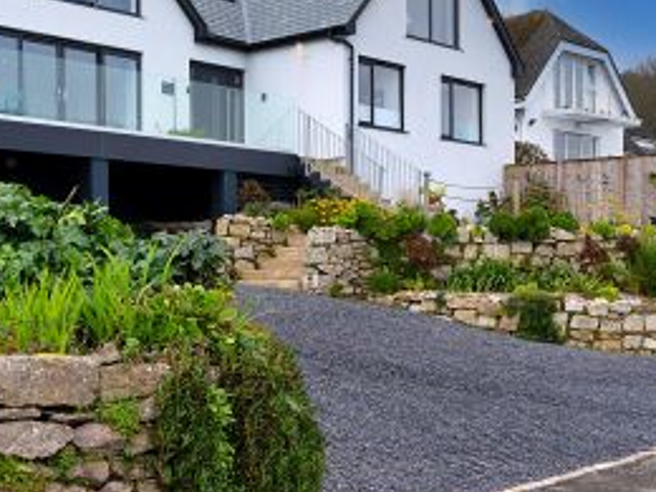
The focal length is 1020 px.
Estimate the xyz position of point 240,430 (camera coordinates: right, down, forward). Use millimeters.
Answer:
(-407, 837, 4732)

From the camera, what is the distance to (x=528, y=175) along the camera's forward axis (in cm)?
2662

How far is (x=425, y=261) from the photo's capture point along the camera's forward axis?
15.2 metres

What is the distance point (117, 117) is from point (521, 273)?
25.2ft

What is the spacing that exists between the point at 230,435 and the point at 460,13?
23.5 metres

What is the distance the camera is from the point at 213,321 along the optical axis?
16.0 ft

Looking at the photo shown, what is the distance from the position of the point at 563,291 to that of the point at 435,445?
7.23 m

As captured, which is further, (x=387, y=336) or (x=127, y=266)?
(x=387, y=336)

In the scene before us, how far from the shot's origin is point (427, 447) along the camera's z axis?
795 centimetres

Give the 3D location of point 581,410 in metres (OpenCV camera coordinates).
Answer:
(2.31, 1.49, 9.90)

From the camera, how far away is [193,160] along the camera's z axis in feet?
63.3

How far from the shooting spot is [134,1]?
20.9m

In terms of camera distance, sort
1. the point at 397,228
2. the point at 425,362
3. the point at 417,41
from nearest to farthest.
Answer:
the point at 425,362 < the point at 397,228 < the point at 417,41

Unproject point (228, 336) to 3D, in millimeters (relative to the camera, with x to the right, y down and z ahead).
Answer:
(-474, 422, 4806)

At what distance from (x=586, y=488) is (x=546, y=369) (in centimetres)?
428

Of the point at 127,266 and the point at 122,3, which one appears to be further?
the point at 122,3

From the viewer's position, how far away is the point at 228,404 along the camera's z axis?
15.3ft

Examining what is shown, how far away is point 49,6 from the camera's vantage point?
1921 centimetres

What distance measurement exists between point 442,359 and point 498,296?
355 centimetres

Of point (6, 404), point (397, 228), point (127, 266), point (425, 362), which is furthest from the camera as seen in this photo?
point (397, 228)

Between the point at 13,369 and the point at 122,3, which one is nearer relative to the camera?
the point at 13,369

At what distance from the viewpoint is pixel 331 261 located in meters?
15.0

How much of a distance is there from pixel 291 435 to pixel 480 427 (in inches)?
163
